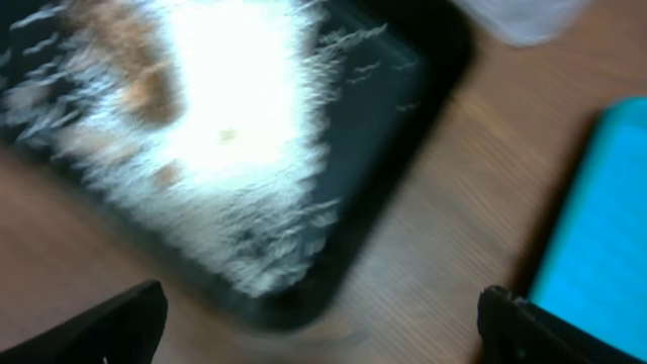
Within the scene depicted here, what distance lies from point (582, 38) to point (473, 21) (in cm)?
10.3

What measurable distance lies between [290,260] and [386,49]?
139 mm

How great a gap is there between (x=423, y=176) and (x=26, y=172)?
0.192 meters

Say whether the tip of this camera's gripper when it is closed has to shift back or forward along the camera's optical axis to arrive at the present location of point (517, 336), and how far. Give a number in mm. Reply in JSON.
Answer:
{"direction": "back", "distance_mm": 17}

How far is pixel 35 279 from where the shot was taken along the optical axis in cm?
13.2

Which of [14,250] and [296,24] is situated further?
[296,24]

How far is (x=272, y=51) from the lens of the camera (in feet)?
0.599

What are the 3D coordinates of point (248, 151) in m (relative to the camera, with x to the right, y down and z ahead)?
(-0.039, -0.016, 0.165)

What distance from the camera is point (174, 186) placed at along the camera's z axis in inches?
5.99

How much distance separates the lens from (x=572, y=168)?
21.9 cm

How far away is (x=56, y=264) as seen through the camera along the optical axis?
0.134 m

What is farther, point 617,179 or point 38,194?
point 617,179

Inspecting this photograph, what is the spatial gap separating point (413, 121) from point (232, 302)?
13.9 cm

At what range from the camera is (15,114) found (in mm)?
144

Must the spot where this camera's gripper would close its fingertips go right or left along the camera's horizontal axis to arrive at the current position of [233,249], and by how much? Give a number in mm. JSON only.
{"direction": "left", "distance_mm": 42}

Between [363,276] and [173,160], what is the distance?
0.108 metres

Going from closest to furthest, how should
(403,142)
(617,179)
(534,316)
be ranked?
(534,316) < (403,142) < (617,179)

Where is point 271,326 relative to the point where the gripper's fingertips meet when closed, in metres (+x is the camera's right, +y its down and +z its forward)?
(-0.024, 0.031, 0.054)

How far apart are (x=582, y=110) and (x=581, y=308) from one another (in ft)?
0.458

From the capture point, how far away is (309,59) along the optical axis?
187mm

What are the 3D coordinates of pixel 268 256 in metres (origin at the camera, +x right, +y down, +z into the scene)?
(-0.027, 0.035, 0.156)

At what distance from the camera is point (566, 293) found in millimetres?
188

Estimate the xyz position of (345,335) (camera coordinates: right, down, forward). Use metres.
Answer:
(0.009, 0.072, 0.156)

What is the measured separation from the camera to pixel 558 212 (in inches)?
8.10

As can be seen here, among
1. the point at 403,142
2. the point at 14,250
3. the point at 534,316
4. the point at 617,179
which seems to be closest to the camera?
the point at 534,316

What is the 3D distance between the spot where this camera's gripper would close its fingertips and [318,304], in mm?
66

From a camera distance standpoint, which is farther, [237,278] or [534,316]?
[237,278]
